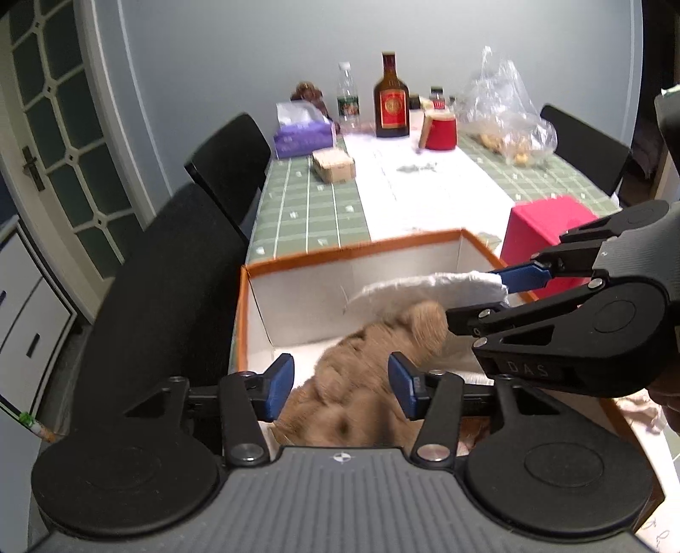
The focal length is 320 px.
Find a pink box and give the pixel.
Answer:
(540, 225)

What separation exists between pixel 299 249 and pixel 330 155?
0.291 meters

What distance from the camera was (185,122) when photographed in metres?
0.876

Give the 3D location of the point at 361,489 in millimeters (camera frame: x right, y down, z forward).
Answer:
(4, 36, 47)

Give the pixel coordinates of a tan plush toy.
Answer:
[361, 383]

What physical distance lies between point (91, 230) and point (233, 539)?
171.9cm

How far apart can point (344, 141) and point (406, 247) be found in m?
0.668

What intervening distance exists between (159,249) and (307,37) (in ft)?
2.661

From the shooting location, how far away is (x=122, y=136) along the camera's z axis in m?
0.840

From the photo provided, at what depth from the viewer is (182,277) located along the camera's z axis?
14.07 inches

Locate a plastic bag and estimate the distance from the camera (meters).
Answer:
(505, 114), 0.615 meters

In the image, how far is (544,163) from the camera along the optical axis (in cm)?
66.7

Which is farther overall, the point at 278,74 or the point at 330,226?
the point at 278,74

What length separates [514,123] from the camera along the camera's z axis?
61.2 centimetres

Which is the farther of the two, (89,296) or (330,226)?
(89,296)

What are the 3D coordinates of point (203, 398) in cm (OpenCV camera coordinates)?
(-4.7, 3.9, 9.6)

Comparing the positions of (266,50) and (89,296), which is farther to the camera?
(89,296)

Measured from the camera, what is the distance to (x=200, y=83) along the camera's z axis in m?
0.792

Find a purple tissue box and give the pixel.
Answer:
(301, 136)

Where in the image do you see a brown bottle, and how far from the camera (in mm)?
[391,101], 753 mm

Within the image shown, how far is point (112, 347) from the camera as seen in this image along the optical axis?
0.748 feet

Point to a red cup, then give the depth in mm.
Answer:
[440, 132], 698 mm

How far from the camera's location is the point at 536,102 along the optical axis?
87.7cm
